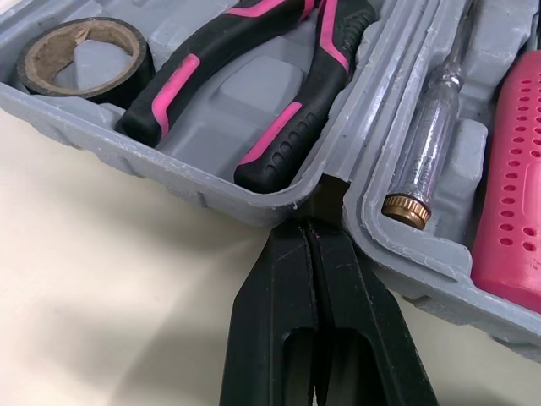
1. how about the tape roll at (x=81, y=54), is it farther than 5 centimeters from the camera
yes
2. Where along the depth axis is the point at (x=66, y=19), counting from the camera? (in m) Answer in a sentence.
The distance from the camera to the point at (x=66, y=19) is 0.126 meters.
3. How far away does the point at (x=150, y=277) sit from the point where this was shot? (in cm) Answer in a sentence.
The point at (x=150, y=277) is at a depth of 10.0 centimeters.
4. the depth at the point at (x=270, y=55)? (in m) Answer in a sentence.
The depth of the point at (x=270, y=55) is 0.125 meters.
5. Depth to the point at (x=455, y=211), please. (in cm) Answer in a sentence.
In this image, the depth of the point at (x=455, y=211) is roughly 10.0 centimeters.
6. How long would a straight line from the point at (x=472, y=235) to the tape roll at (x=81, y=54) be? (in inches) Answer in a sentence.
The distance from the point at (x=472, y=235) to the tape roll at (x=81, y=54) is 5.5 inches.
